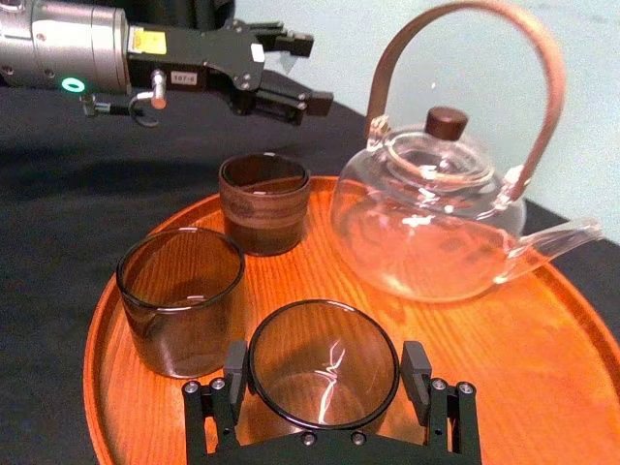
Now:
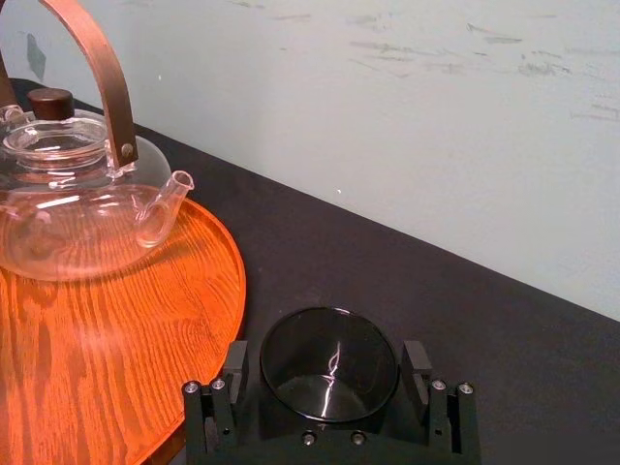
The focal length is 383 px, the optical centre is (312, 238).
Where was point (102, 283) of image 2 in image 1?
[443, 309]
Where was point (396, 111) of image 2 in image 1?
out of view
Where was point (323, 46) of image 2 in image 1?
out of view
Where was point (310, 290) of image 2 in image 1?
out of view
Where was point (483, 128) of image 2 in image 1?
out of view
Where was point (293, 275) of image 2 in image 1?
out of view
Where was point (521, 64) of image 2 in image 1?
out of view
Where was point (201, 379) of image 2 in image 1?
[610, 463]
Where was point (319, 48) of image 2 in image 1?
out of view
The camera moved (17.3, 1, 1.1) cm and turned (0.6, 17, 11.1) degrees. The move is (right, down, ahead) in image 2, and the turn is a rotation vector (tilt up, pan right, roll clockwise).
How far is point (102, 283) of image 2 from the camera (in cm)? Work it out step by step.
Match in image 1: (443, 309)
Lens distortion: small
Without the rotation = (443, 309) rotated by (-0.6, -17, -11.1) degrees = (336, 294)
Disparity in x = 336 − 102 = 234 px
Pixels from centre = 336 − 312 = 24 px
Depth = (focal length × move right − pixels from centre × move ahead) / disparity = (383 × 17.3 − 24 × 1.1) / 234 = (6625.9 − 26.4) / 234 = 6599.5 / 234 = 28.2 cm
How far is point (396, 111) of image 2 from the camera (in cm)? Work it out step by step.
Match in image 1: out of view, so can't triangulate
Depth ≈ 34.3 cm
